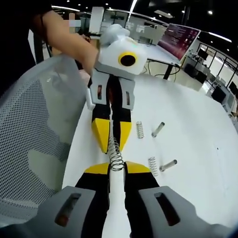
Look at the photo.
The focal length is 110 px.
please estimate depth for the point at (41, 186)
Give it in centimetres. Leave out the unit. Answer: 14.6
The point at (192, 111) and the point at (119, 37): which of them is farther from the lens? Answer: point at (192, 111)
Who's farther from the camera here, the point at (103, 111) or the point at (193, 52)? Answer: point at (193, 52)
